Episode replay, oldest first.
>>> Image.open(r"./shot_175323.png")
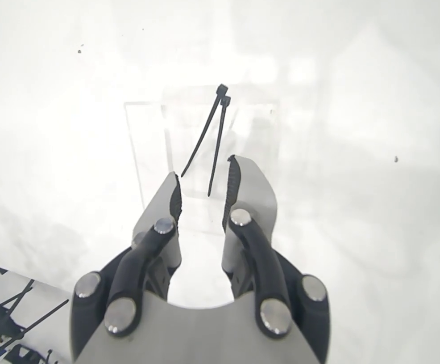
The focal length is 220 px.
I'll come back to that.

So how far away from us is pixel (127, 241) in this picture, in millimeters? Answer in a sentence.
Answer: Pixel (127, 241) has a depth from the camera of 241 millimetres.
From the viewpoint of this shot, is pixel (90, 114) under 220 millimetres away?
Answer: yes
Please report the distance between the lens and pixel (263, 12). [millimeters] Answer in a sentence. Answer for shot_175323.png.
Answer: The distance between the lens and pixel (263, 12) is 116 millimetres.
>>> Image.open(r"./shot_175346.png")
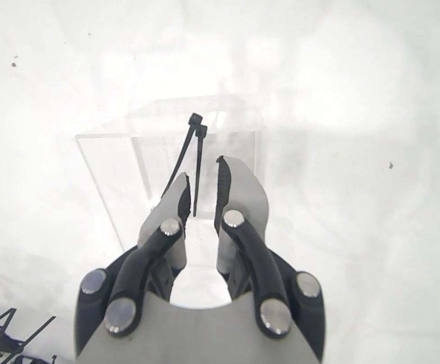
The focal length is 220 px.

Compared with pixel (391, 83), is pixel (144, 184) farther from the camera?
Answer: yes
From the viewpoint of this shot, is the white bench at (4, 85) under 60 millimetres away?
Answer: no
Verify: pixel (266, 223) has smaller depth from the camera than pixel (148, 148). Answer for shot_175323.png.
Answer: yes
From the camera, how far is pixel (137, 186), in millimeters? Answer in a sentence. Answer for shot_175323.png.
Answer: The range from the camera to pixel (137, 186) is 198 millimetres.
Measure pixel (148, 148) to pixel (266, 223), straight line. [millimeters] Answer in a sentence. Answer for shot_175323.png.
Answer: Going straight from pixel (148, 148) to pixel (266, 223) covers 132 millimetres.
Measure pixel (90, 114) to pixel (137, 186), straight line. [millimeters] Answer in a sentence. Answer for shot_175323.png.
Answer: distance from pixel (90, 114) to pixel (137, 186) is roughly 80 millimetres
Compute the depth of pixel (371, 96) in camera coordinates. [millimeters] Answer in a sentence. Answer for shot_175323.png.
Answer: Pixel (371, 96) lies at roughly 123 millimetres from the camera.
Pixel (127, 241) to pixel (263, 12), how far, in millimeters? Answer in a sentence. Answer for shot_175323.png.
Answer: The estimated distance from pixel (263, 12) to pixel (127, 241) is 254 millimetres.
